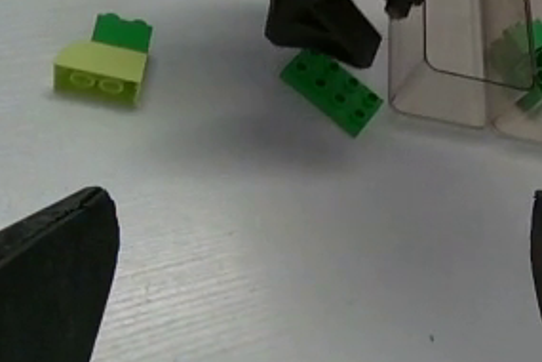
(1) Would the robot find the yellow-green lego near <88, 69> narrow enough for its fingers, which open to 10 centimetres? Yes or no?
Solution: Yes.
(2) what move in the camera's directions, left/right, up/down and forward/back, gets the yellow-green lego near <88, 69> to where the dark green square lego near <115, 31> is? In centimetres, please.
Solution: Right 1 centimetre, then up 2 centimetres, then forward 2 centimetres.
